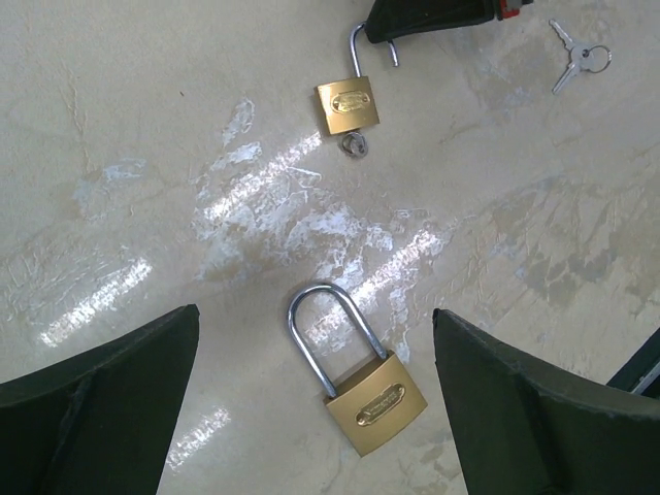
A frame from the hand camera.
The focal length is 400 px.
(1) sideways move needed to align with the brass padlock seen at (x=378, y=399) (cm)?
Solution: right 3.6 cm
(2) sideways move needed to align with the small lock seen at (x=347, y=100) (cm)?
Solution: right 1.6 cm
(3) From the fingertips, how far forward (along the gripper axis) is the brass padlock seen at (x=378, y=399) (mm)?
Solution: about 20 mm
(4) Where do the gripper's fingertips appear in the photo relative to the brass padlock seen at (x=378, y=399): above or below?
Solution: above
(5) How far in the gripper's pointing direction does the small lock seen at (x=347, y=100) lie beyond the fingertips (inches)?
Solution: about 6.2 in
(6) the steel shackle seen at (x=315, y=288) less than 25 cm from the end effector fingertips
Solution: yep
